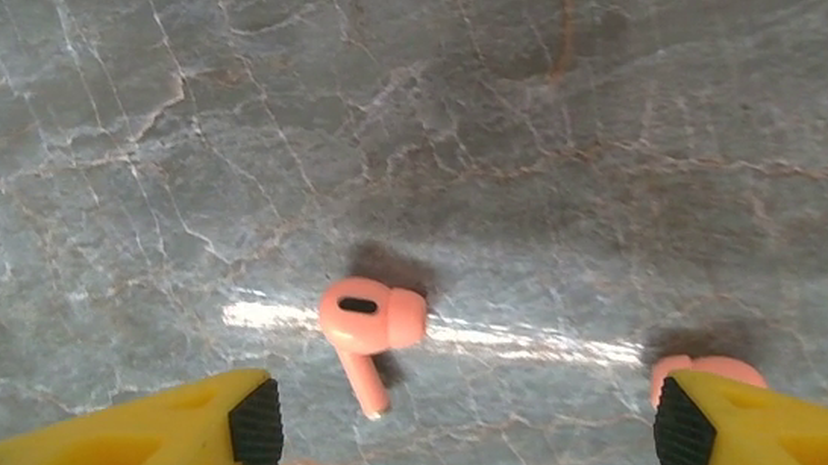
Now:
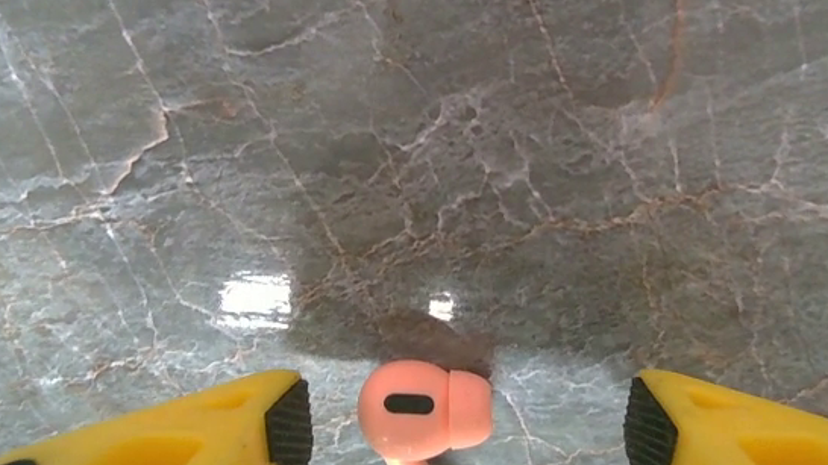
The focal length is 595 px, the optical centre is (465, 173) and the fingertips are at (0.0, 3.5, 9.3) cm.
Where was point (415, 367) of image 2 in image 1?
[366, 282]
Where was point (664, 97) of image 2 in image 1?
[558, 73]
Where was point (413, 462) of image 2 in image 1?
[359, 355]
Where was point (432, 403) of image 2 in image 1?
[376, 307]
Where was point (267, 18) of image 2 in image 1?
[263, 7]
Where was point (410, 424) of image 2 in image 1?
[357, 322]
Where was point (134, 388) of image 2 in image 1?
[144, 303]
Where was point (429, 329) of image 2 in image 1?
[380, 256]
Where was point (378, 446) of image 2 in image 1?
[332, 339]
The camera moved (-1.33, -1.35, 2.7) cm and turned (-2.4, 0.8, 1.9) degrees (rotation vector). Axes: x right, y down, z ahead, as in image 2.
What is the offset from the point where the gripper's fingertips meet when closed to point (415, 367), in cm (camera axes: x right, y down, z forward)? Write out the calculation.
In image 1: (366, 282)
Lens distortion: small
Without the rotation = (366, 282) rotated by (2.4, -0.8, -1.9) degrees = (361, 260)
Shift in y = 260 − 367 = -107 px
Pixels from centre = 260 − 173 = 87 px
Depth = (focal length × move down − pixels from centre × move ahead) / shift = (595 × (-1.35) − 87 × 2.7) / (-107) = (-803.25 − 234.9) / (-107) = -1038.15 / (-107) = 9.7 cm
Right of the camera = (x − centre x) × depth / focal length = (415 − 465) × 9.7 / 595 = -0.8 cm
Down from the camera = (y − centre y) × depth / focal length = (367 − 173) × 9.7 / 595 = 3.2 cm
Offset = (right, down, depth) − fingertips = (-0.8, 3.2, 9.7) − (0.0, 3.5, 9.3) = (-0.8, -0.3, 0.4) cm
Between the fingers? yes
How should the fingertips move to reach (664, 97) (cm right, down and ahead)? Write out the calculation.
In image 1: (558, 73)
Lens distortion: small
Without the rotation = (558, 73) rotated by (2.4, -0.8, -1.9) degrees = (546, 44)
Shift in x = 546 − 664 = -118 px
Pixels from centre = 546 − 465 = 81 px
Depth = (focal length × move right − pixels from centre × move ahead) / shift = (595 × (-1.33) − 81 × 2.7) / (-118) = (-791.35 − 218.7) / (-118) = -1010.05 / (-118) = 8.6 cm
Right of the camera = (x − centre x) × depth / focal length = (664 − 465) × 8.6 / 595 = 2.9 cm
Down from the camera = (y − centre y) × depth / focal length = (97 − 173) × 8.6 / 595 = -1.1 cm
Offset = (right, down, depth) − fingertips = (2.9, -1.1, 8.6) − (0.0, 3.5, 9.3) = (2.9, -4.6, -0.7) cm
Between the fingers? no
